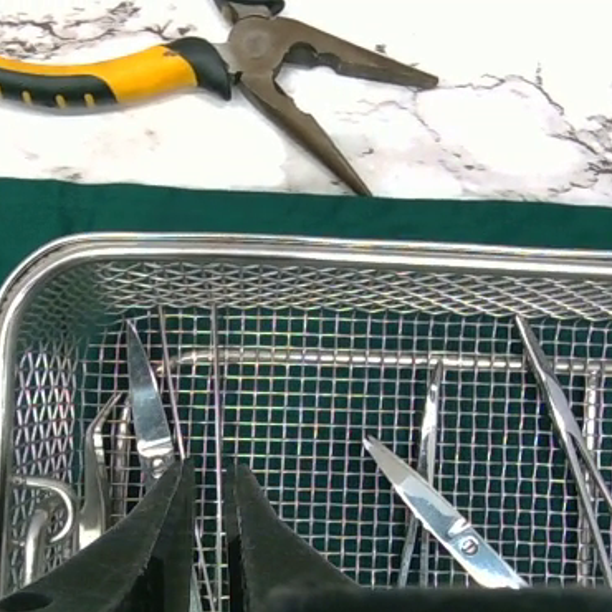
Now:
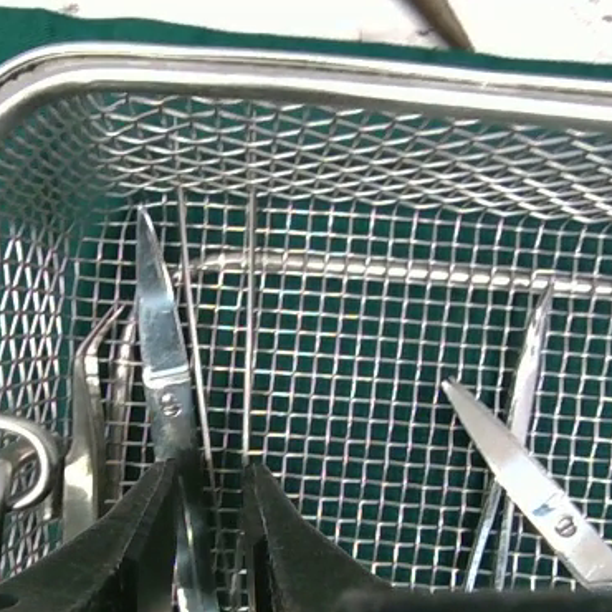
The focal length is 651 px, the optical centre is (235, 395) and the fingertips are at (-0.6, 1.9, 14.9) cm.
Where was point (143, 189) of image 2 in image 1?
[132, 308]
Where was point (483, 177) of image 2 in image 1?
[385, 294]
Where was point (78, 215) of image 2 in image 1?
[85, 330]
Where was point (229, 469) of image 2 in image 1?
[207, 516]
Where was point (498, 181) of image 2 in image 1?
[396, 296]
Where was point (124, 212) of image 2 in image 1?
[119, 324]
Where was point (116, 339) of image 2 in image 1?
[116, 419]
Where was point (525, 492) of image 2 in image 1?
[436, 522]
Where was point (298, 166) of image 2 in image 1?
[246, 290]
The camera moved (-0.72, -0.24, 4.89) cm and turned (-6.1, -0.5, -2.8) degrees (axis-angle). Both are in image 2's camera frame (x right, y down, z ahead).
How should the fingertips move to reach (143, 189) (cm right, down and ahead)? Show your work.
Match in image 1: (132, 308)
Lens distortion: small
Corrected for the turn = (132, 308) rotated by (6.1, 0.5, 2.8) degrees = (142, 231)
Parallax in y = 231 - 189 = 42 px
Pixels from centre = 231 - 395 = -164 px
Depth = (focal length × move down - pixels from centre × move ahead) / parallax = (651 × (-0.24) - (-164) × 4.89) / 42 = (-156.24 - (-801.96)) / 42 = 645.72 / 42 = 15.4 cm
Right of the camera = (x - centre x) × depth / focal length = (143 - 235) × 15.4 / 651 = -2.2 cm
Down from the camera = (y - centre y) × depth / focal length = (189 - 395) × 15.4 / 651 = -4.9 cm
Offset = (right, down, depth) - fingertips = (-2.2, -4.9, 15.4) - (-0.6, 1.9, 14.9) = (-1.6, -6.8, 0.5) cm
Between the fingers? no
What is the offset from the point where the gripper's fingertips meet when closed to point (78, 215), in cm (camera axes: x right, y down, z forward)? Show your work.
Match in image 1: (85, 330)
Lens distortion: small
Corrected for the turn = (85, 330) rotated by (6.1, 0.5, 2.8) degrees = (94, 252)
Parallax in y = 252 - 215 = 37 px
Pixels from centre = 252 - 395 = -143 px
Depth = (focal length × move down - pixels from centre × move ahead) / parallax = (651 × (-0.24) - (-143) × 4.89) / 37 = (-156.24 - (-699.27)) / 37 = 543.03 / 37 = 14.7 cm
Right of the camera = (x - centre x) × depth / focal length = (78 - 235) × 14.7 / 651 = -3.5 cm
Down from the camera = (y - centre y) × depth / focal length = (215 - 395) × 14.7 / 651 = -4.1 cm
Offset = (right, down, depth) - fingertips = (-3.5, -4.1, 14.7) - (-0.6, 1.9, 14.9) = (-2.9, -6.0, -0.2) cm
Between the fingers? no
